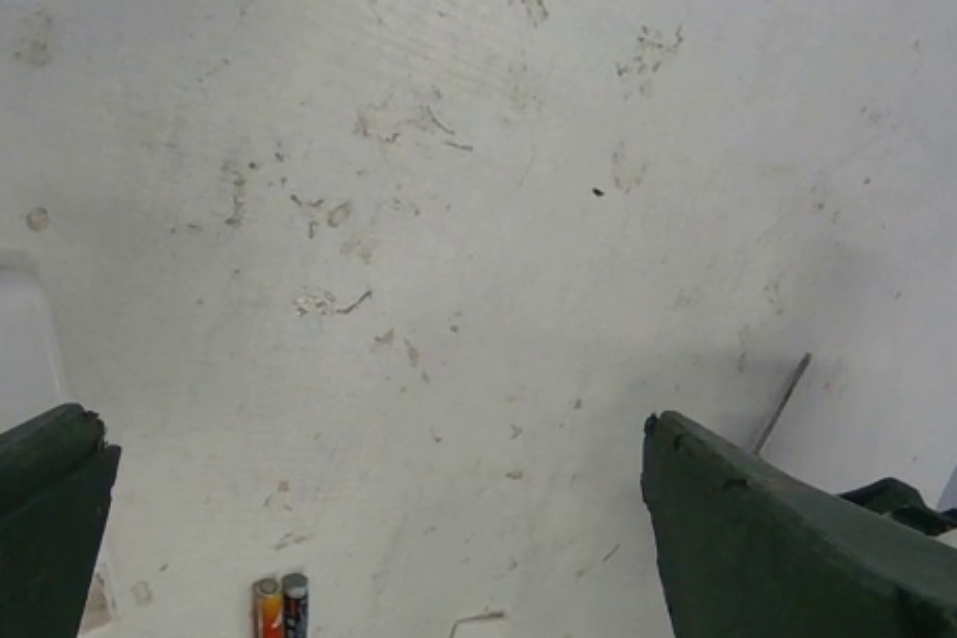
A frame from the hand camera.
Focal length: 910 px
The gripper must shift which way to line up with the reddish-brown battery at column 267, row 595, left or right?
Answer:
left
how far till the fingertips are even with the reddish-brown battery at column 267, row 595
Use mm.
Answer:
around 59 millimeters
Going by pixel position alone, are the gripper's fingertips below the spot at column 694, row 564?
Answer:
no
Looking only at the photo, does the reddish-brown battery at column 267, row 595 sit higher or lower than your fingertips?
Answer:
lower
